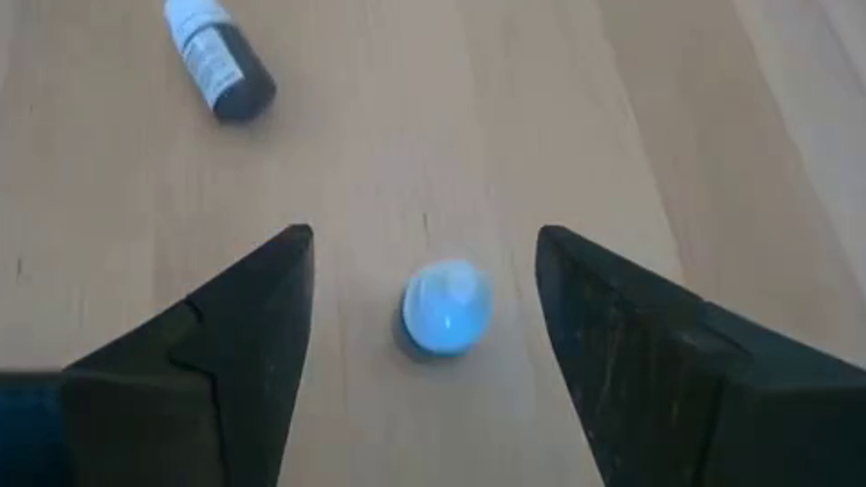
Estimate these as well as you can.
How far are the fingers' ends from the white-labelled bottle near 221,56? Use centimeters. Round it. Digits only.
9
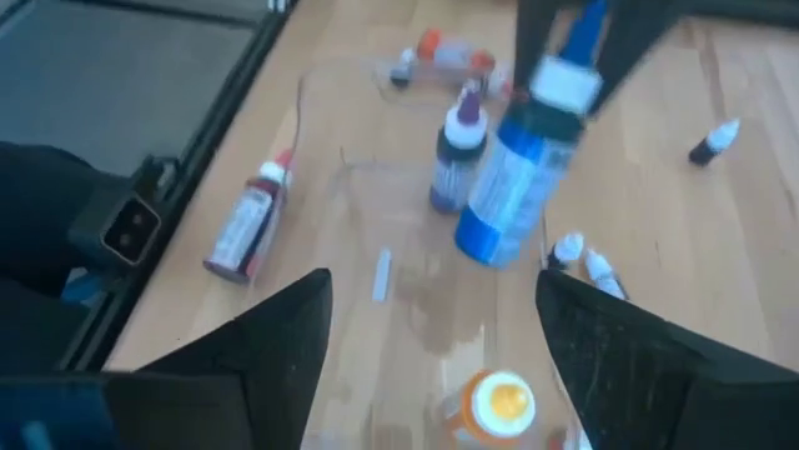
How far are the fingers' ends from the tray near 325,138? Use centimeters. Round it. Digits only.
31
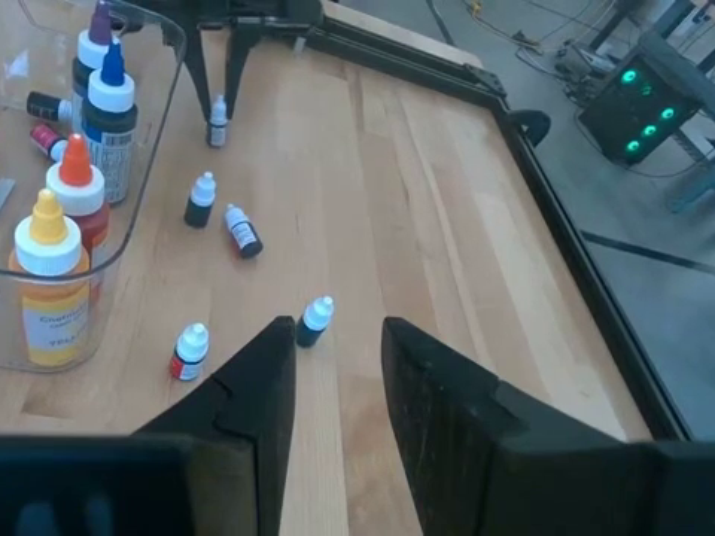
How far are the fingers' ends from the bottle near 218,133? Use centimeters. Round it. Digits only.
36
